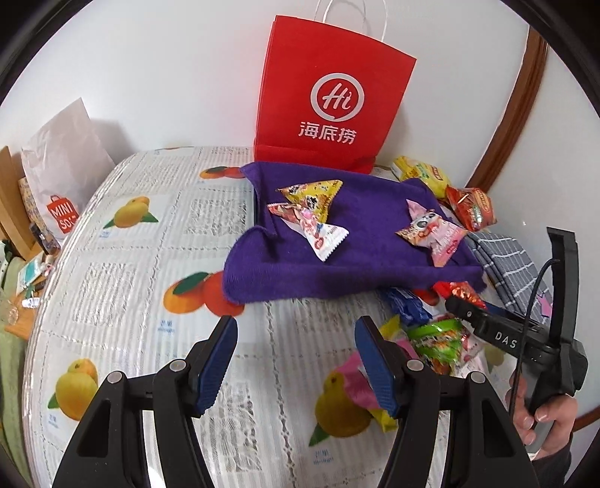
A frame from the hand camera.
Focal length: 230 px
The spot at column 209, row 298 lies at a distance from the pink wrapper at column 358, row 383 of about 15 cm.
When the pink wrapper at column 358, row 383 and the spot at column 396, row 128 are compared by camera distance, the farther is the spot at column 396, row 128.
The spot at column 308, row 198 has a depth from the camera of 27 cm.
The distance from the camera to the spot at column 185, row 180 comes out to 32 cm.
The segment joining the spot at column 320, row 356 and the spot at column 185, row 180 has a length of 32 cm.
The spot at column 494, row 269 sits 30 cm from the camera.
